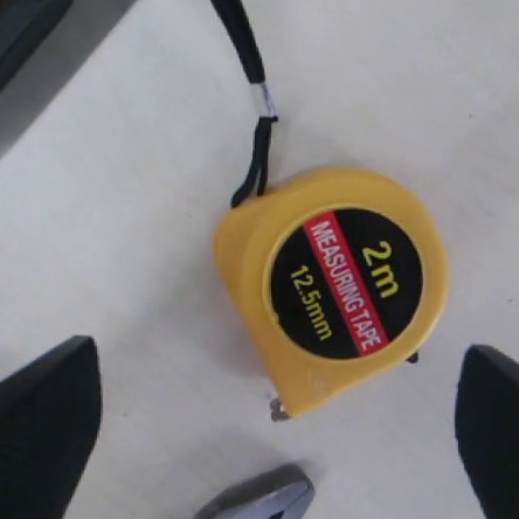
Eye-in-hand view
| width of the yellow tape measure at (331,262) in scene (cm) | 6 |
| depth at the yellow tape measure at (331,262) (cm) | 16 |
